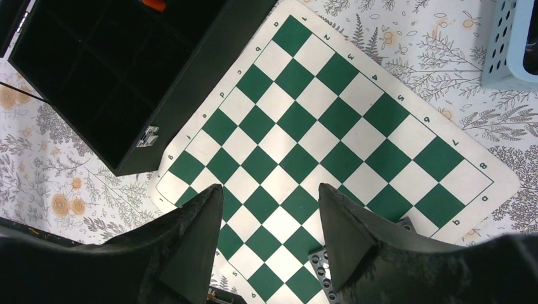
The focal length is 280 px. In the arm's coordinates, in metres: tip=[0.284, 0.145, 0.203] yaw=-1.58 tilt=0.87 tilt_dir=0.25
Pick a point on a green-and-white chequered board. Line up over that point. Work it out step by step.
Green-and-white chequered board: pixel (309, 120)
Where the gripper would land: (317, 162)
Error right in the picture ≈ -0.010 m
Error up in the picture ≈ 0.053 m
Picture right, in the arm's axes = (cos(yaw), sin(yaw)) = (cos(-1.58), sin(-1.58)) = (-0.009, -1.000)
Picture up, in the arm's axes = (-sin(yaw), cos(yaw)) = (1.000, -0.009)
Move = error right · picture right + error up · picture up = -0.010 · (-0.009, -1.000) + 0.053 · (1.000, -0.009) = (0.053, 0.010) m
New position = tip + move = (0.284, 0.145) + (0.053, 0.010) = (0.337, 0.155) m
Distance to move = √(0.053² + 0.010²) = 0.054 m
Lined up before the move (within 0.02 m)? 0.054 ≥ 0.02, so no
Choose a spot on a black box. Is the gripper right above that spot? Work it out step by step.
Black box: pixel (125, 63)
Where the gripper would land: (317, 162)
Error right in the picture ≈ -0.239 m
Error up in the picture ≈ 0.128 m
Picture right, in the arm's axes = (cos(yaw), sin(yaw)) = (cos(-1.58), sin(-1.58)) = (-0.009, -1.000)
Picture up, in the arm's axes = (-sin(yaw), cos(yaw)) = (1.000, -0.009)
Move = error right · picture right + error up · picture up = -0.239 · (-0.009, -1.000) + 0.128 · (1.000, -0.009) = (0.130, 0.238) m
New position = tip + move = (0.284, 0.145) + (0.130, 0.238) = (0.414, 0.383) m
Distance to move = √(0.130² + 0.238²) = 0.271 m
Lined up (within 0.02 m)? 0.271 ≥ 0.02, so no
